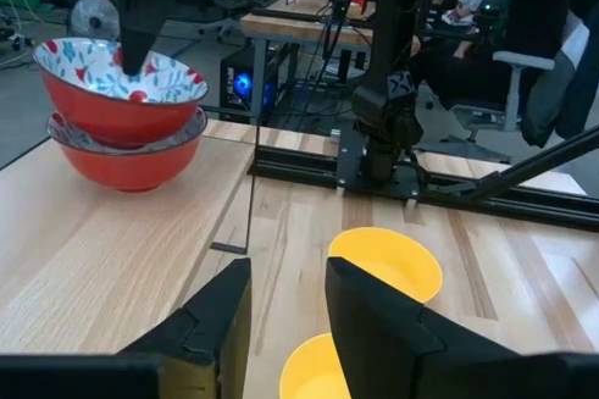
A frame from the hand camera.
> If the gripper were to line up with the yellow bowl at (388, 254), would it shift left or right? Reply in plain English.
With the gripper as reference, the yellow bowl at (388, 254) sits to the right.
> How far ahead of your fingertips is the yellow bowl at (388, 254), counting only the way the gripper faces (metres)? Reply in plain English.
The fingertips would draw level with the yellow bowl at (388, 254) after a forward move of 0.326m.
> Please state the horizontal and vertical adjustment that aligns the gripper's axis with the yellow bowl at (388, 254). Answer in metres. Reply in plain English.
The in-plane displacement from the gripper axis to the yellow bowl at (388, 254) amounts to 0.145m right and 0.156m down.
